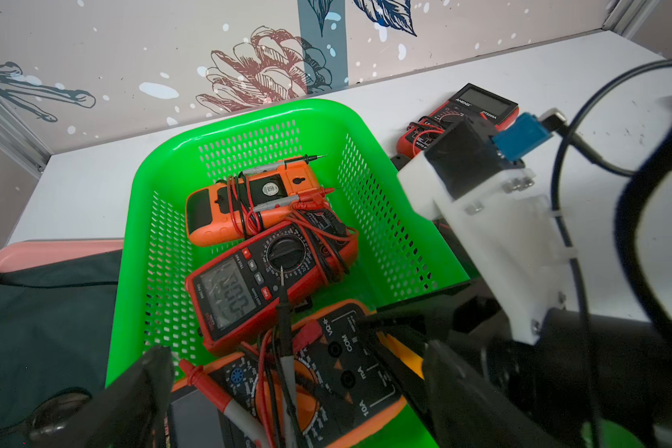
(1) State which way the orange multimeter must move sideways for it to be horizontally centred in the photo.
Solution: right
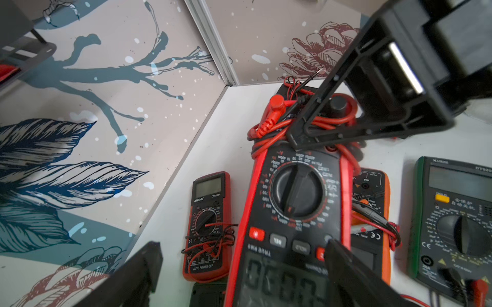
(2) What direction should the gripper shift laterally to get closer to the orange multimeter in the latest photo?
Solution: right
